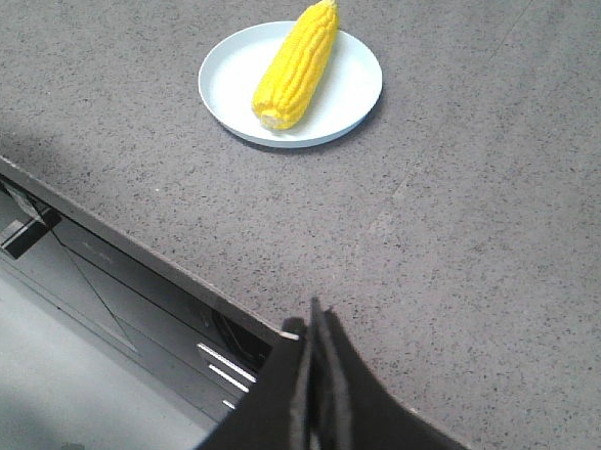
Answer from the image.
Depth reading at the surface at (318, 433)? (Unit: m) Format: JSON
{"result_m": 0.096}
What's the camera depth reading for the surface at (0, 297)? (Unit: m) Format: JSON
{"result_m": 1.349}
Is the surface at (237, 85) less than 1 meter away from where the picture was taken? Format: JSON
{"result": true}
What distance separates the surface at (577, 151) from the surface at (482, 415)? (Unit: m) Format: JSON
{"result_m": 0.274}
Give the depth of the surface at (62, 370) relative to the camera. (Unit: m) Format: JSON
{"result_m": 1.233}
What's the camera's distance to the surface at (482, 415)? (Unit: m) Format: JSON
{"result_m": 0.335}
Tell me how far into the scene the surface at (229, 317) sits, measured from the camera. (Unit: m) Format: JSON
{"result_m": 0.400}
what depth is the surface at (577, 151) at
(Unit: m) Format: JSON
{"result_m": 0.470}
